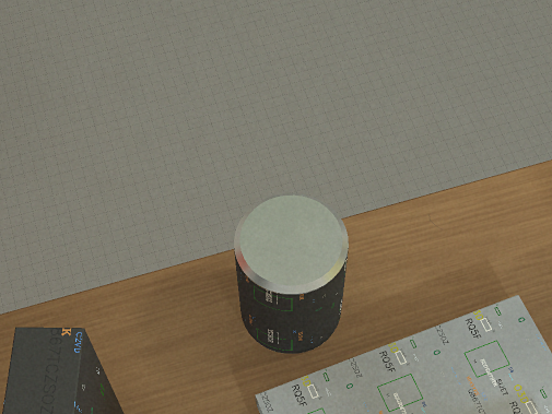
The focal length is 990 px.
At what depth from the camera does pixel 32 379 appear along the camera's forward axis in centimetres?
52.4

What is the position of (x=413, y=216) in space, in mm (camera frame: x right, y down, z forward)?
(107, 8, 772)

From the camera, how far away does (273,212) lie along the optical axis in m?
0.648

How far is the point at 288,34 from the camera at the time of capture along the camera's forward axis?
1.912 meters

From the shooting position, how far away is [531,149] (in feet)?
5.823

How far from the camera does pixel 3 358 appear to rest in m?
0.716

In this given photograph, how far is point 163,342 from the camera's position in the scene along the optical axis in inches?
28.41

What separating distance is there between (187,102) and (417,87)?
42.3cm

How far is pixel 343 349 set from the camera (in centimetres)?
71.7

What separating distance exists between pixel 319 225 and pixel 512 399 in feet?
0.598

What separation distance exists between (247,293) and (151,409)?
0.386 feet

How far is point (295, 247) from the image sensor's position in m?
0.635

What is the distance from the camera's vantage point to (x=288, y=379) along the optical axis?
0.706m

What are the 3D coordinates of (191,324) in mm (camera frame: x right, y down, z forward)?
(-62, 87, 728)

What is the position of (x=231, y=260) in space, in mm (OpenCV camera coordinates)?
(-34, 41, 755)
